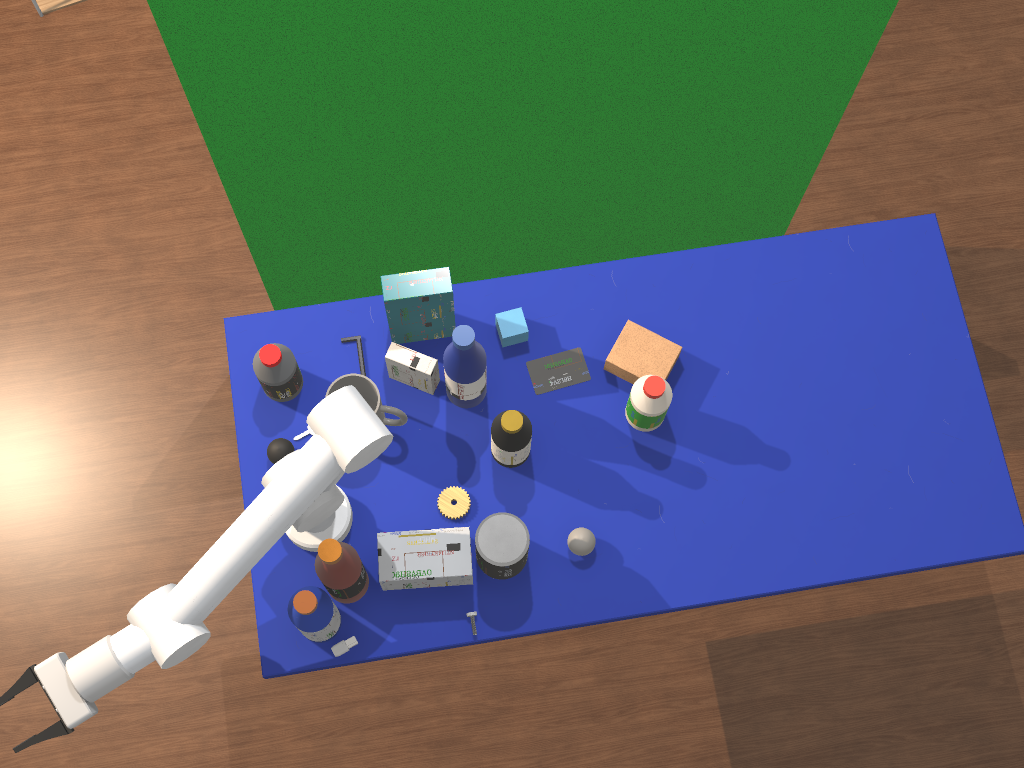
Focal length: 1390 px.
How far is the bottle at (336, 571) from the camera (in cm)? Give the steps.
Physical size ≈ 5.5 cm
Edges: (321, 579), (360, 560)
Size in pixels = √((360 − 321)² + (579 − 560)²) = 43 px
Depth = focal length × physical size ÷ size in pixels = 1390 × 5.5 ÷ 43 = 177.8 cm
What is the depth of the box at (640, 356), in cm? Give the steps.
Physical size ≈ 8.9 cm
Edges: (615, 344), (669, 371)
Size in pixels = √((669 − 615)² + (371 − 344)²) = 60 px
Depth = focal length × physical size ÷ size in pixels = 1390 × 8.9 ÷ 60 = 206.2 cm
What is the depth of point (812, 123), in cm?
255.7
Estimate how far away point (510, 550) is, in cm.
186.6
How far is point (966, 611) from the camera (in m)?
2.871
